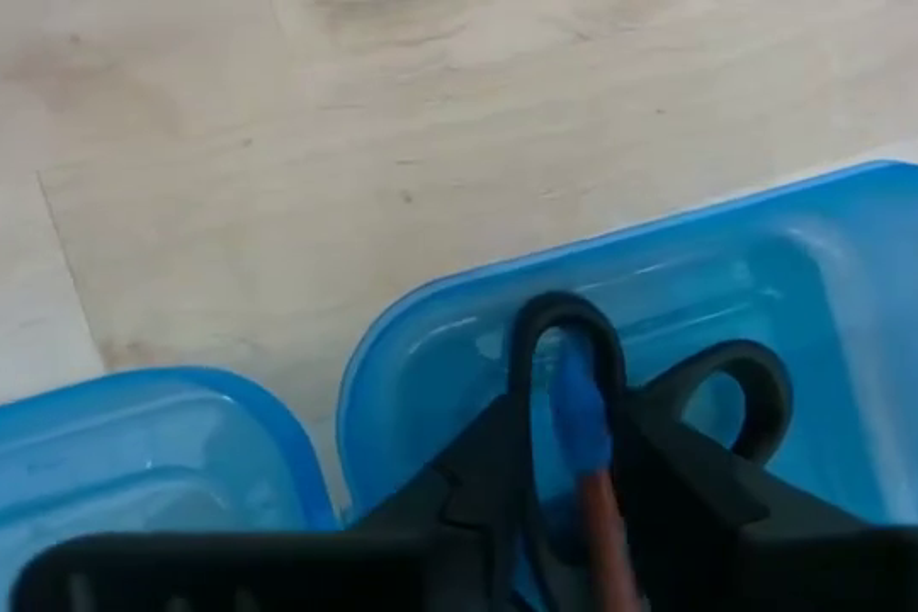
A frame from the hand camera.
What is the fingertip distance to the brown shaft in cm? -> 3.1 cm
